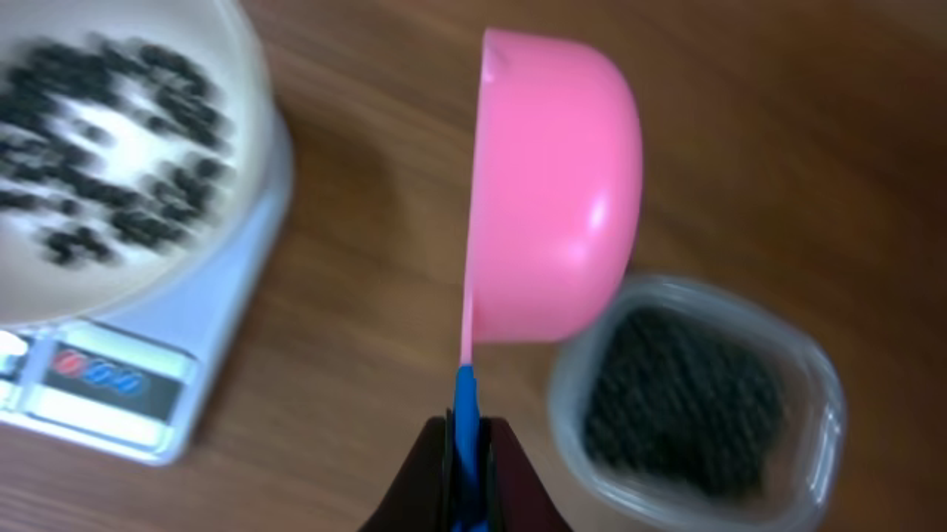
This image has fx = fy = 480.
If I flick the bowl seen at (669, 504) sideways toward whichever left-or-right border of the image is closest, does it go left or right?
right

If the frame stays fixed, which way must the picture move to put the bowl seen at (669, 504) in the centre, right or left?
left

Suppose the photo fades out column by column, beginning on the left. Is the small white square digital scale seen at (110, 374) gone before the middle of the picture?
yes

